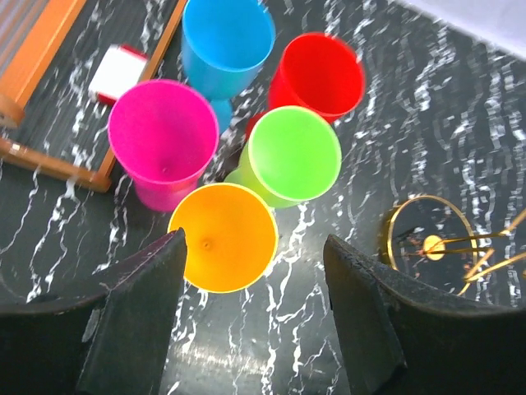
Prompt: Are your fingers closer to the red cup at pixel 320,74 or the small white box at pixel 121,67?
Response: The red cup is nearest.

Prompt: Tell me how much farther the gripper must advance to line up with the pink cup at pixel 163,129.
Response: About 16.7 cm along the axis.

Prompt: sideways move needed to align with the green cup at pixel 291,155?
Response: Maybe 3.5 cm right.

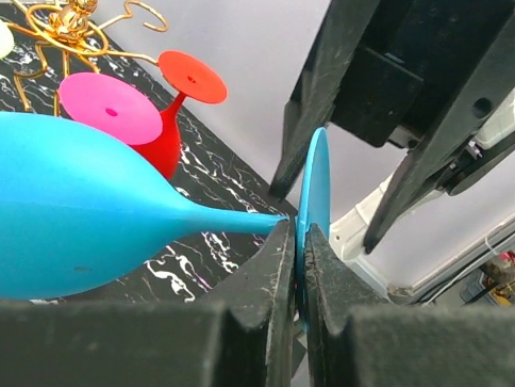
Prompt: Tell me how much farther the gripper must advance to line up with the disc at pixel 100,101.
Response: About 15.8 cm along the axis.

Prompt: sideways move needed to align with the disc at pixel 100,101?
Response: Maybe 15.1 cm left.

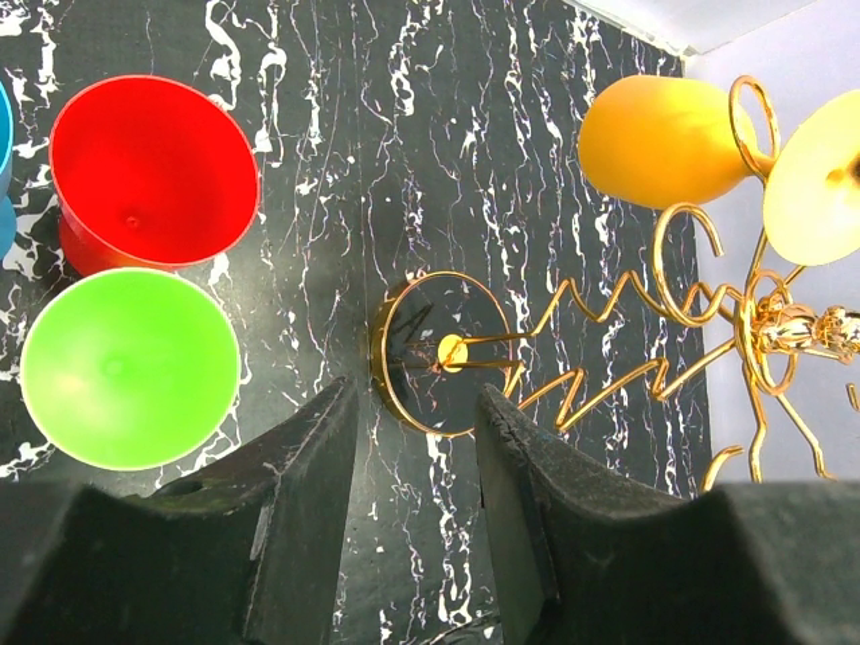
Prompt: Tell me how much farther the gripper must advance to line up with the disc at pixel 813,182.
Response: About 11.2 cm along the axis.

Prompt: sideways move needed to align with the disc at pixel 813,182?
Response: Maybe 17.1 cm right.

